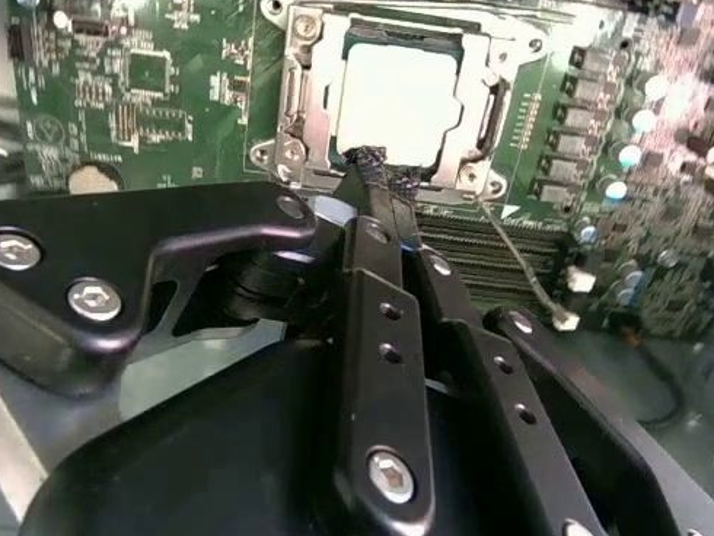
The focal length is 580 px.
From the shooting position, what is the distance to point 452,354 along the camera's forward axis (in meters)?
0.099

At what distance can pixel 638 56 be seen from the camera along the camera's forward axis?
208 millimetres

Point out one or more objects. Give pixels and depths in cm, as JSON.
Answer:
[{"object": "silvery cpu cover", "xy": [306, 83], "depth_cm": 20.4}, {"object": "thin metal rod", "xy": [528, 268], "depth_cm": 24.8}]

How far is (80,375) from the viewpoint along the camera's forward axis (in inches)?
2.68

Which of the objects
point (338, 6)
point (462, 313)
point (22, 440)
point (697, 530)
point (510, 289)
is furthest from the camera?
point (510, 289)

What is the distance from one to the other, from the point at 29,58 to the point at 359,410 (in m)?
0.205

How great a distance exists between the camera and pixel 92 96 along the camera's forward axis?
0.212 m

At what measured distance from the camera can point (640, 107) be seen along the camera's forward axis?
21.6 centimetres

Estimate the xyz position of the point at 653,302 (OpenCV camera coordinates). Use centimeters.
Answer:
(13.2, 1.5, 26.4)

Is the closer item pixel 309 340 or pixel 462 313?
pixel 309 340

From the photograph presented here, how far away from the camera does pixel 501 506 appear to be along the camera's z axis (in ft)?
0.241

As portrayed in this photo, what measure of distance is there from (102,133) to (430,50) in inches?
5.10

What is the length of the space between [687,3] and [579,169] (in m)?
0.068

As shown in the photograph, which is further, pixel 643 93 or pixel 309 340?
pixel 643 93

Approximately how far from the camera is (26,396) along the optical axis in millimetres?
67

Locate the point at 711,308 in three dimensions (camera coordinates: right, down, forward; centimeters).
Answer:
(15.5, 1.7, 26.0)

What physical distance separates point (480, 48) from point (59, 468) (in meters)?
0.186

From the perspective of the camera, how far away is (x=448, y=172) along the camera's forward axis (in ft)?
0.730
